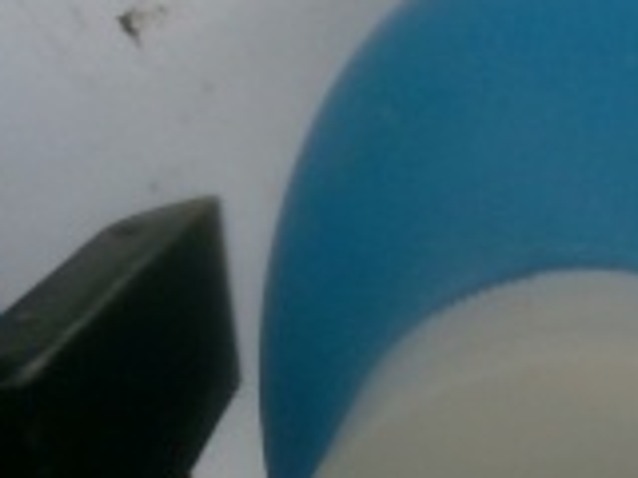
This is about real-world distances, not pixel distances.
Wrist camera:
Prompt: how far is it the spot at [336, 33] to the spot at [273, 49]
Response: 0.7in.

Prompt: Depth estimate for the spot at [165, 61], please.
Response: 9.3in.

Prompt: Say the depth of the spot at [324, 17].
Response: 8.7in.

Prompt: Now find how far the spot at [324, 17] is from the spot at [165, 61].
Response: 1.7in.

